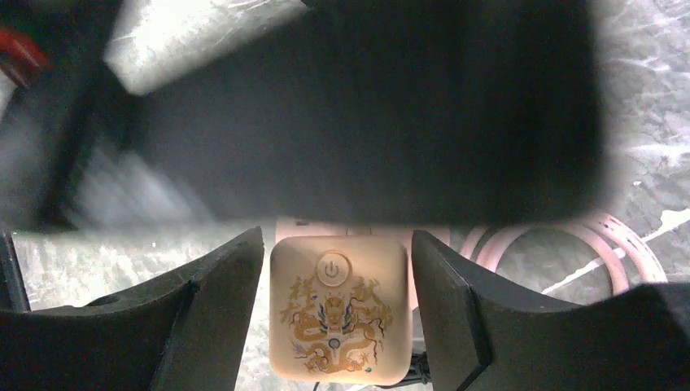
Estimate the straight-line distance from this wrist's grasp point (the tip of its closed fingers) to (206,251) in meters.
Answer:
0.142

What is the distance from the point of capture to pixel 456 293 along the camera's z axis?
0.286 feet

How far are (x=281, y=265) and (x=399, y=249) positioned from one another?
4.8 centimetres

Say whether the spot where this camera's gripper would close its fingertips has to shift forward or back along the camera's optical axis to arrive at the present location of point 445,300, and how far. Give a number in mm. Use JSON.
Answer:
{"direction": "back", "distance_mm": 53}

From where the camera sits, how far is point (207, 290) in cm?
9.4

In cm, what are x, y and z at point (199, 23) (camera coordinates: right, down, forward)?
(-12.3, -13.8, 28.3)

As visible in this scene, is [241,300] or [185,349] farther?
[241,300]

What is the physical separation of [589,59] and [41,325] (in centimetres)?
27.4

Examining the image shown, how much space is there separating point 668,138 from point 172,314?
0.857 ft

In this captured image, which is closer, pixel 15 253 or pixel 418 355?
pixel 418 355

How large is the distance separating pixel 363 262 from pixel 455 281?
2.14 inches

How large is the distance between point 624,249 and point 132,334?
0.774 feet

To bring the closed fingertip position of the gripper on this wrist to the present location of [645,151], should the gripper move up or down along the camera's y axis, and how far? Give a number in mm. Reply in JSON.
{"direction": "up", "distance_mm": 43}

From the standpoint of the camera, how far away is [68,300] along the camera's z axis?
0.878ft

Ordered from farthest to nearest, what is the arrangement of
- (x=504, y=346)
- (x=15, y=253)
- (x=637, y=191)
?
(x=15, y=253) → (x=637, y=191) → (x=504, y=346)

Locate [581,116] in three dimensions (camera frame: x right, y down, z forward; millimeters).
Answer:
(140, -47, 214)

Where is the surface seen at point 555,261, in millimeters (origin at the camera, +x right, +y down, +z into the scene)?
(118, 39, 204)

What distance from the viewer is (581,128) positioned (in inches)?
8.37

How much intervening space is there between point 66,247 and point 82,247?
16 millimetres

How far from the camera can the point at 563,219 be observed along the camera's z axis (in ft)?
0.678

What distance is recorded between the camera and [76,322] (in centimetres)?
4.9

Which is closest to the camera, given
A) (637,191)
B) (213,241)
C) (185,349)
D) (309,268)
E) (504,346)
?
(504,346)

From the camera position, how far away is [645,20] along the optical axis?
0.214 meters

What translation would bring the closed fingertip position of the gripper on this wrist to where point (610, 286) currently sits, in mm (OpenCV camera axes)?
(151, 33, 47)

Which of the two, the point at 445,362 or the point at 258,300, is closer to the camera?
the point at 445,362

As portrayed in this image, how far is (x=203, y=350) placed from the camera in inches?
3.60

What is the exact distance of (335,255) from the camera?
0.461 ft
